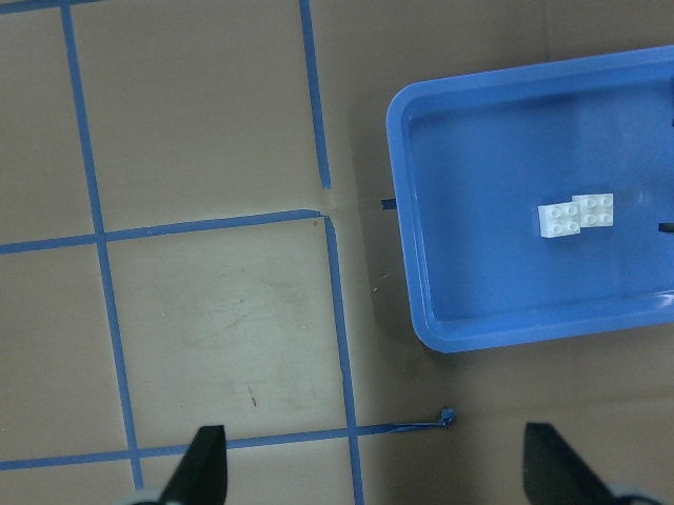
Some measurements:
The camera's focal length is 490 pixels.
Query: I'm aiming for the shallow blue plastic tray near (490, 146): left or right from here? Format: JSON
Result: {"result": "right"}
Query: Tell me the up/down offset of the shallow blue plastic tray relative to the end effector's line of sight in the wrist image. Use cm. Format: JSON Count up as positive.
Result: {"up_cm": 13.1}
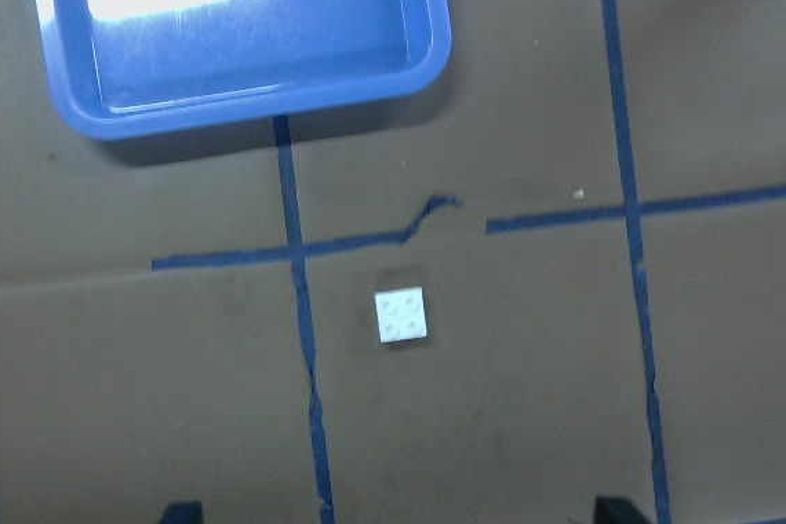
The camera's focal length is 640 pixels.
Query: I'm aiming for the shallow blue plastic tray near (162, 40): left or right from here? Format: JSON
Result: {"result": "left"}
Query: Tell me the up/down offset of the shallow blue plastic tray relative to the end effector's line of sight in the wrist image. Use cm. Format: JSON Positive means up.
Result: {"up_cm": 20.0}
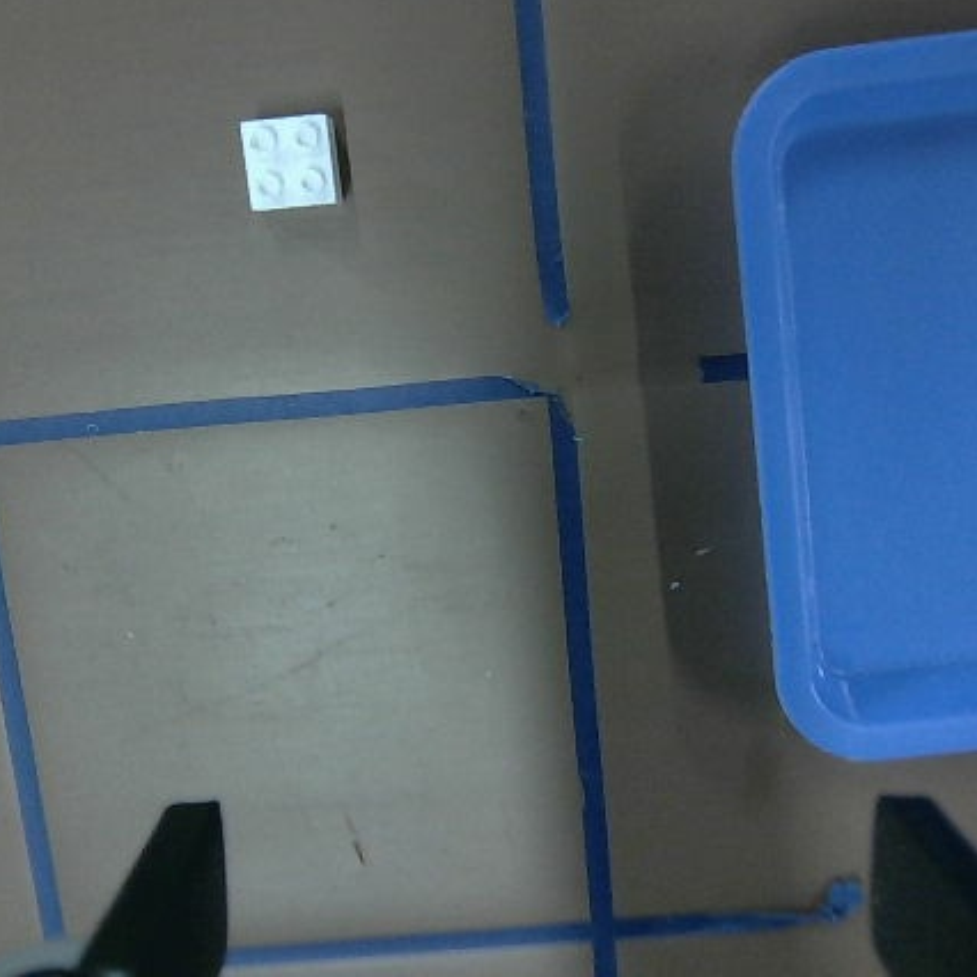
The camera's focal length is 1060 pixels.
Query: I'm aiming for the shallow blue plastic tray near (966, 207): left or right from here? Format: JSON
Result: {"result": "right"}
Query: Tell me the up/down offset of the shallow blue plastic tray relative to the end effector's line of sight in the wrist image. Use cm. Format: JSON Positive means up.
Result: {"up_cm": 11.6}
